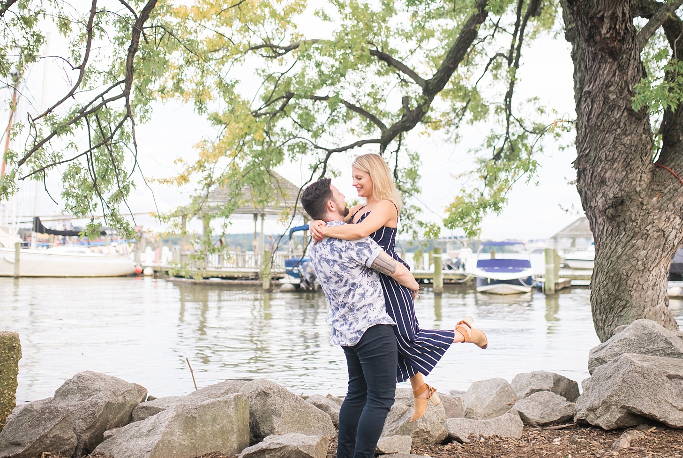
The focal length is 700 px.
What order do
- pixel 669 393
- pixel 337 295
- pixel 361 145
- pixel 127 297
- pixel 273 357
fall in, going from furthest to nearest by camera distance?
pixel 127 297
pixel 273 357
pixel 361 145
pixel 669 393
pixel 337 295

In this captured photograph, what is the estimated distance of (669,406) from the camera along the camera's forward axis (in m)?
5.26

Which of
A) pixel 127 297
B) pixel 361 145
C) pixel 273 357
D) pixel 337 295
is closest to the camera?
pixel 337 295

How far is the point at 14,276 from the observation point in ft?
153

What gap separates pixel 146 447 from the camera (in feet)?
15.1

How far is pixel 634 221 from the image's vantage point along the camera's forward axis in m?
7.08

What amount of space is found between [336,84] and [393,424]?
6.76 meters

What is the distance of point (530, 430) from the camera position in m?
5.75

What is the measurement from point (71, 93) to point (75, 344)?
10.8 metres

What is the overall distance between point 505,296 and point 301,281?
9.42m

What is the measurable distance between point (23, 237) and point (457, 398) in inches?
1990

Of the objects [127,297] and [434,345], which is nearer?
[434,345]

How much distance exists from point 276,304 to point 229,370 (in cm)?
1450

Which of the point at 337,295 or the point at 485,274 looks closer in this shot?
the point at 337,295

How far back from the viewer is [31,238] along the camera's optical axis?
1967 inches

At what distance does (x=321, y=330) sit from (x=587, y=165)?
11.7m

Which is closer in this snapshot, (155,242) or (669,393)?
(669,393)

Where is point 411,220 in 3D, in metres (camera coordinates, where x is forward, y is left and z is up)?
(11.45, -1.13, 0.14)

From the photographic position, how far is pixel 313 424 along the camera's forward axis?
17.7 feet

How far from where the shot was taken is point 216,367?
12204mm

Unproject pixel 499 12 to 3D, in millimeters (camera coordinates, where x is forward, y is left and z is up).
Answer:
(7695, -1733, 2367)

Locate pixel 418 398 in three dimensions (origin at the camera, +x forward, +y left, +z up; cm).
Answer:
(436, -47, -104)

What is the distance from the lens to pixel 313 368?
1209 centimetres
